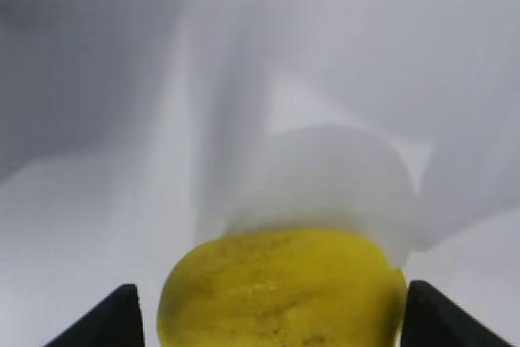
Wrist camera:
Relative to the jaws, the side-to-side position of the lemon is 0.8 cm right.
